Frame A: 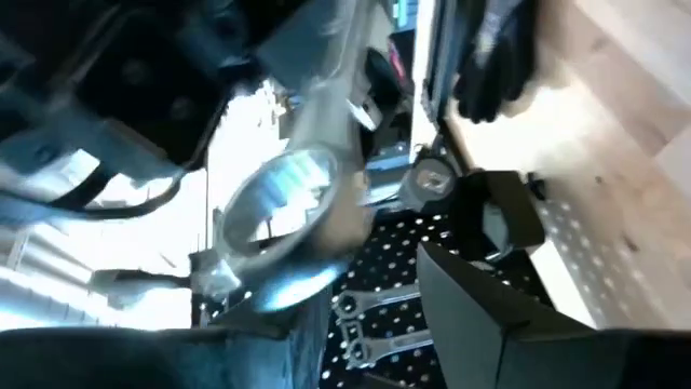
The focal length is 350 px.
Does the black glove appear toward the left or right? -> right
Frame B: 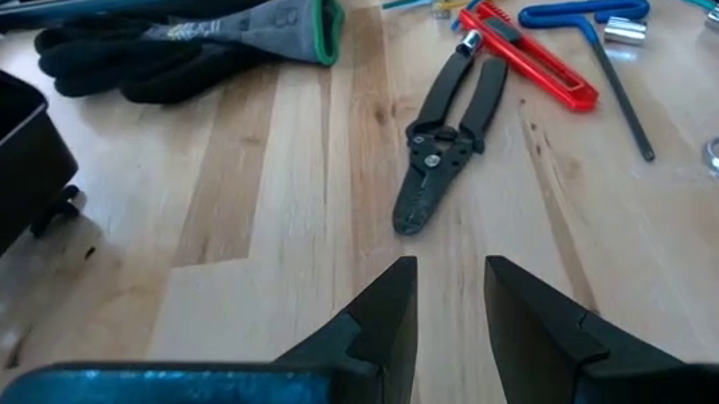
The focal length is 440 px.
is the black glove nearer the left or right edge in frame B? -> left
